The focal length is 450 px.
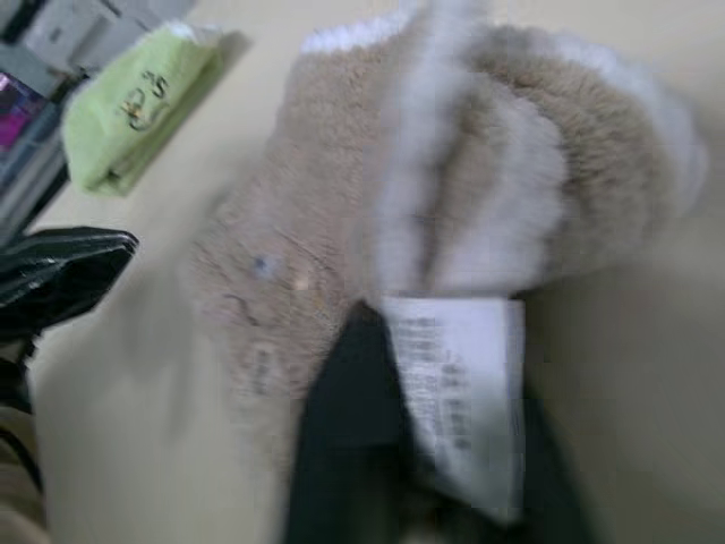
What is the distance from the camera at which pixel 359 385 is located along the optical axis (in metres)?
0.064

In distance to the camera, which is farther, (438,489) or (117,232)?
(117,232)

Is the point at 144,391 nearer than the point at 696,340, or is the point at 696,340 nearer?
the point at 696,340

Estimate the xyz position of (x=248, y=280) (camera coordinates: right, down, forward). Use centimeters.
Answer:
(-3.2, 0.3, 13.3)

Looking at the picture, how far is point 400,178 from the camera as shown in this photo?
0.235 feet

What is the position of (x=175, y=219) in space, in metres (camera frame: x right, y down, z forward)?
(-0.107, -0.031, 0.264)

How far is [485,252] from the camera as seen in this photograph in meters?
0.066

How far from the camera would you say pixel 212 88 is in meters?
0.314

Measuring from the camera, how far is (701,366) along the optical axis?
80mm

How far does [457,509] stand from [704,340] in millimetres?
58

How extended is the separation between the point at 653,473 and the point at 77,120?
450 millimetres

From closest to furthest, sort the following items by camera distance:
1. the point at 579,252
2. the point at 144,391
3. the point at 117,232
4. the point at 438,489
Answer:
the point at 438,489
the point at 579,252
the point at 117,232
the point at 144,391

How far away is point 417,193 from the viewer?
0.071 meters

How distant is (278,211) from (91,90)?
358 millimetres

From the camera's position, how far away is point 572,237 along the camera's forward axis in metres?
0.077

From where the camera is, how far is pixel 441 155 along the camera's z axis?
0.070 m

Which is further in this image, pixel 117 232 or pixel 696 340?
pixel 117 232

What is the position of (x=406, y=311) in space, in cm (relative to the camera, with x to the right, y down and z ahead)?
(0.7, 0.6, 6.6)

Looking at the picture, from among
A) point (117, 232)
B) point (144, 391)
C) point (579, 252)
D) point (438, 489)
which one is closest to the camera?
point (438, 489)

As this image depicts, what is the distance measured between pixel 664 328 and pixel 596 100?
1.77 inches

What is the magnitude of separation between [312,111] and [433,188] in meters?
0.066

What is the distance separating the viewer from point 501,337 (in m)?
0.060

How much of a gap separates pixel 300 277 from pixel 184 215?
169mm
